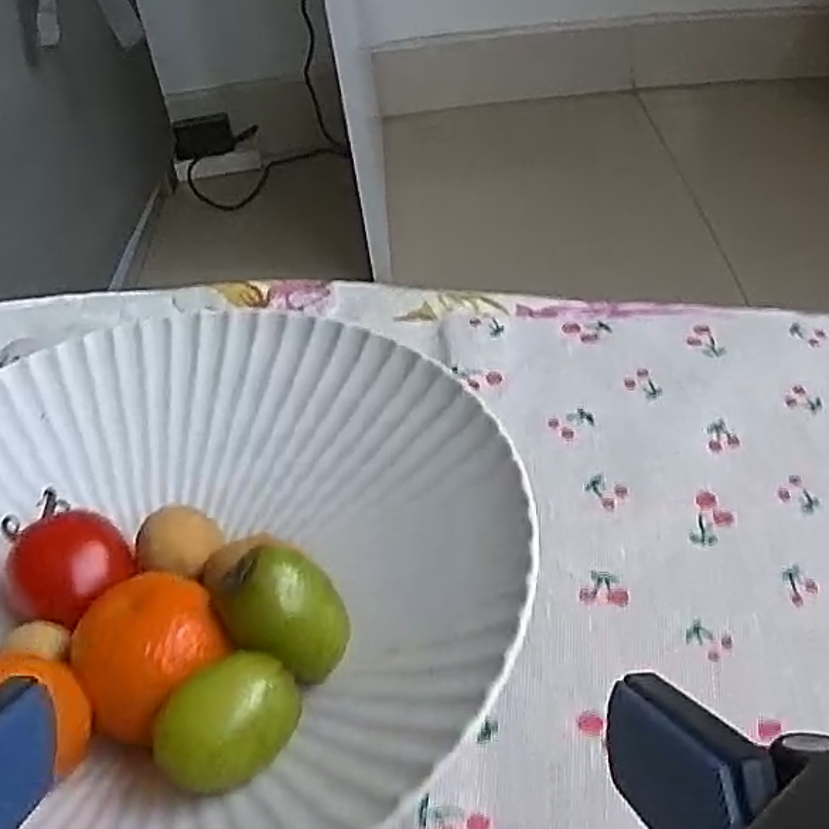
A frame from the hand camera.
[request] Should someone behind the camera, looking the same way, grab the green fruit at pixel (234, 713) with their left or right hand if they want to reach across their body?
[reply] right
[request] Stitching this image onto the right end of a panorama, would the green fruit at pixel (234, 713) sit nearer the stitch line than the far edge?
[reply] yes
